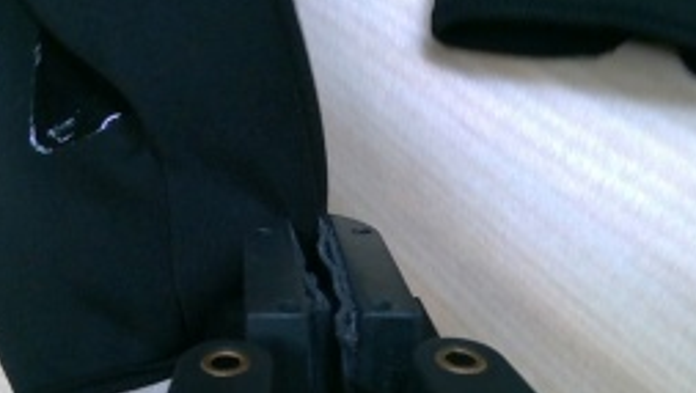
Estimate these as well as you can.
### What is the true 3D distance from pixel (x=309, y=210) to pixel (x=425, y=56)? [inches] No need to be exact.
3 inches

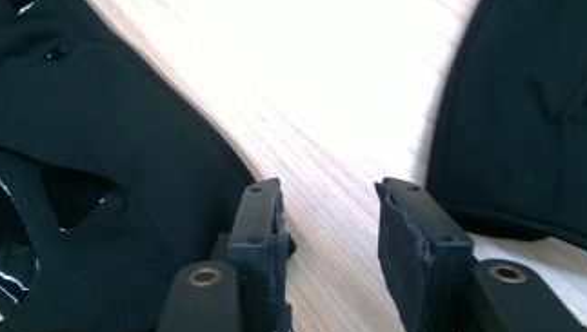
### What is the true 3D distance from pixel (x=289, y=80) to pixel (x=146, y=131)? [inches] No need to be exact.
2 inches

